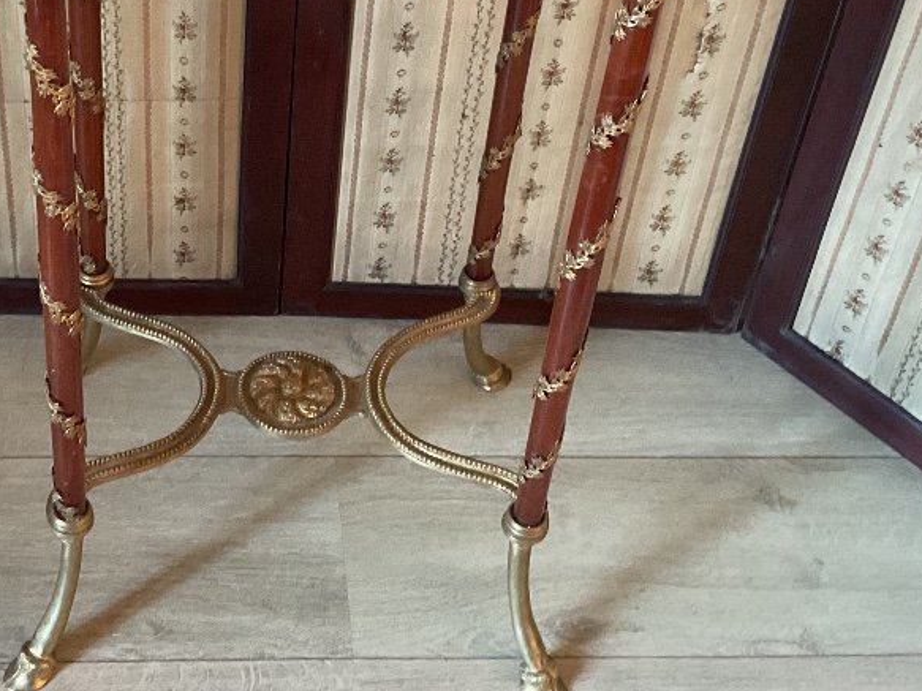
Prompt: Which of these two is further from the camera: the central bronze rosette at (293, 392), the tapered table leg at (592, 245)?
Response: The central bronze rosette.

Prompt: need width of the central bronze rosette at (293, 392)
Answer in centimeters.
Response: 8.5 cm.

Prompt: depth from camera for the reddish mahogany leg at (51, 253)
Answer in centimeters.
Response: 131.5 cm.

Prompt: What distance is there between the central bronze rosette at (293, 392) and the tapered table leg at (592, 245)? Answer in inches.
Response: 15.1 in.

